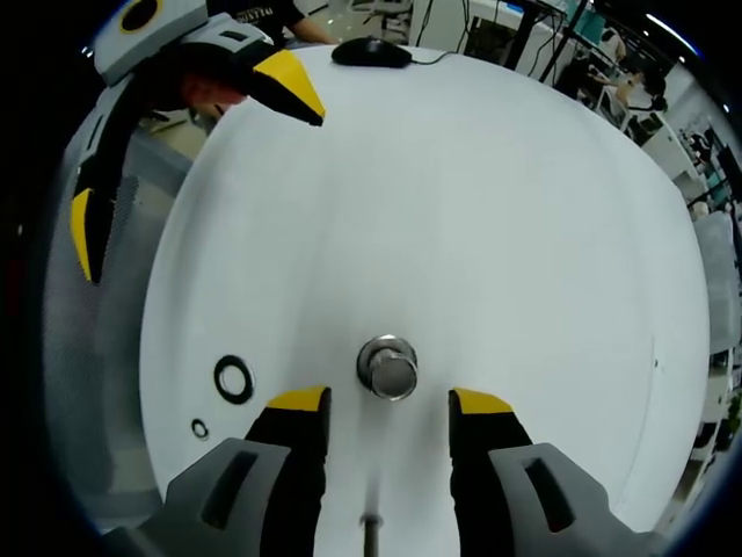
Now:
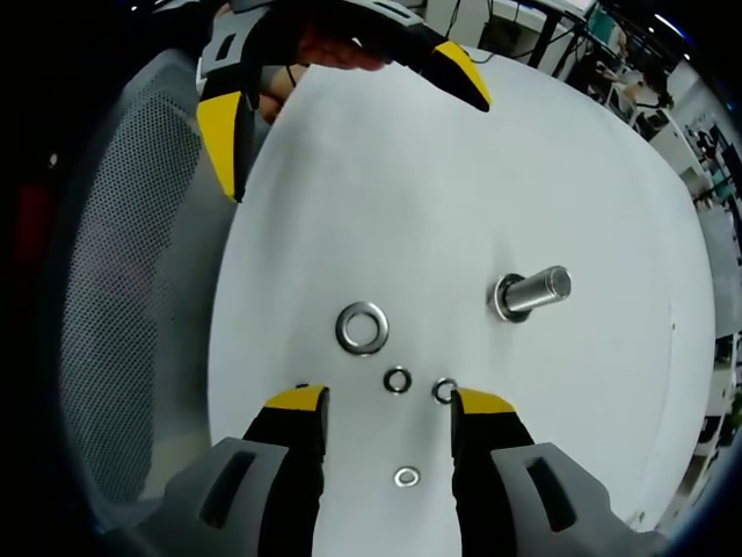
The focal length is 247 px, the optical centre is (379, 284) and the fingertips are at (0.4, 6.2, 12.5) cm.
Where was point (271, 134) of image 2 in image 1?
[191, 172]
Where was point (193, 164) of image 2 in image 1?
[126, 215]
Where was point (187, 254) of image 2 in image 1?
[123, 293]
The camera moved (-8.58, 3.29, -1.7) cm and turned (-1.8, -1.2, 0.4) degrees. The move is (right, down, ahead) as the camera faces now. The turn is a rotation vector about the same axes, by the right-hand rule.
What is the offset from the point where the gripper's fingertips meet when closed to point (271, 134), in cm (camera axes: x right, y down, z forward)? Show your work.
Match in image 1: (191, 172)
Lens distortion: too large to triangulate
Depth by eye ≈ 20.5 cm
Right of the camera ≈ -11.3 cm
Down from the camera ≈ -15.7 cm
Offset = (right, down, depth) - fingertips = (-11.3, -15.7, 20.5) - (0.4, 6.2, 12.5) = (-11.7, -21.9, 8.0) cm
Would closing now pinch that exact spot? no
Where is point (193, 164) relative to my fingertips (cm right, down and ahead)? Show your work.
Match in image 1: (126, 215)
Lens distortion: too large to triangulate
Depth by eye ≈ 15.7 cm
Right of the camera ≈ -17.1 cm
Down from the camera ≈ -11.0 cm
Offset = (right, down, depth) - fingertips = (-17.1, -11.0, 15.7) - (0.4, 6.2, 12.5) = (-17.5, -17.2, 3.2) cm
Would closing now pinch that exact spot? no
